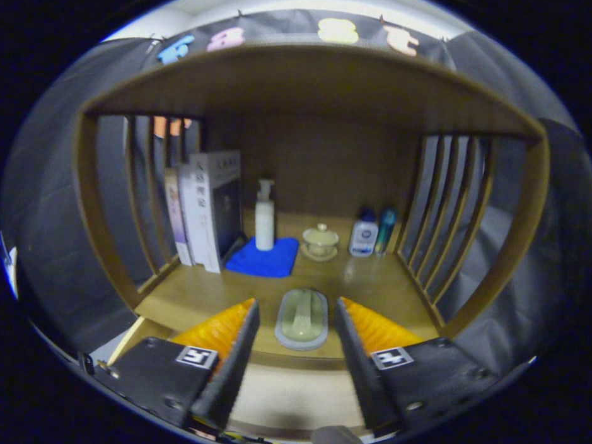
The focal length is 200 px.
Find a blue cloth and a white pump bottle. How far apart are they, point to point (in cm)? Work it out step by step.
Blue cloth: pixel (269, 264), depth ≈ 41.3 cm
White pump bottle: pixel (263, 209), depth ≈ 45.1 cm
Difference in the image plane ≈ 13.7 cm
Depth difference = 45.1 - 41.3 = 3.8 cm
Total distance = sqrt(difference in the image plane^2 + depth difference^2) = sqrt(13.7^2 + 3.8^2) = 14.2 cm
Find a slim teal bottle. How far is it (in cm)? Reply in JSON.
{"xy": [389, 215], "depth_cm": 44.5}
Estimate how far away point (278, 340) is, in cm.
24.1
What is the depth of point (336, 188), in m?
0.462
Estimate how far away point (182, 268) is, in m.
0.382
